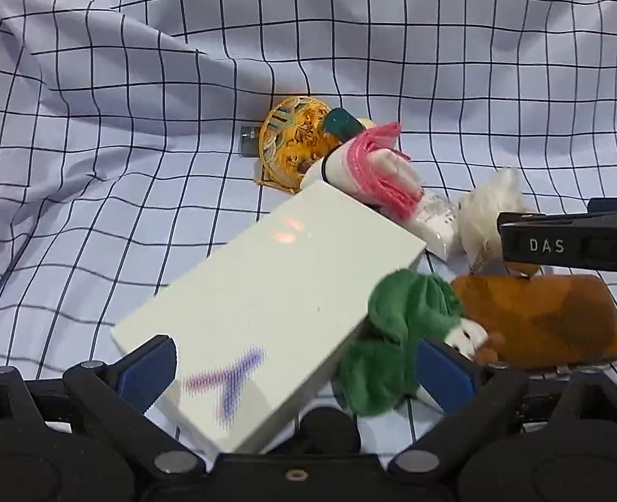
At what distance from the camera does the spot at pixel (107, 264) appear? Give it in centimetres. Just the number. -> 28.7
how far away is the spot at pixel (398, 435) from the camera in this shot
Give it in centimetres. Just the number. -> 22.0
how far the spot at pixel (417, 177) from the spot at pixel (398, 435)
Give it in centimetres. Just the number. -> 19.6
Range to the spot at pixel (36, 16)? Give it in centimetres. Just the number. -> 26.8
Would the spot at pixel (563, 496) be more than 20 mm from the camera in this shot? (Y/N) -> Y
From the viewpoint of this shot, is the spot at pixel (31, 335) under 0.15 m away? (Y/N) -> N
